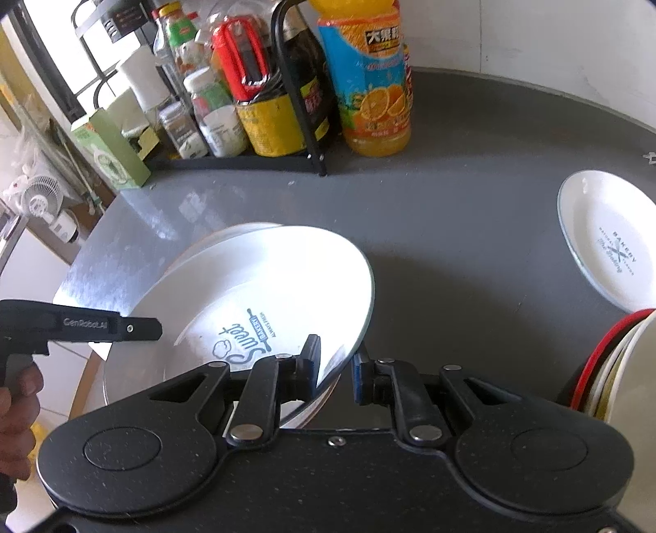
What's the camera depth reading for the surface at [376, 344]? Tell me briefly.
Depth: 228 millimeters.
I'd like the distance from the camera to the surface at [577, 299]. Tell me briefly.
Around 204 millimeters.
I wonder if the surface at [295, 322] is further away from the camera than the surface at [593, 224].
No.
Could you check which is nearer to the camera, the surface at [206, 285] or the surface at [187, 115]? Tell me briefly.
The surface at [206, 285], by the look of it.
How far from the camera would you say the surface at [374, 61] is? Tell me briefly.
It's 229 millimeters away.
Checking: how far is the surface at [206, 285] from the surface at [374, 61]? Tell me briefly.
Roughly 240 millimeters.
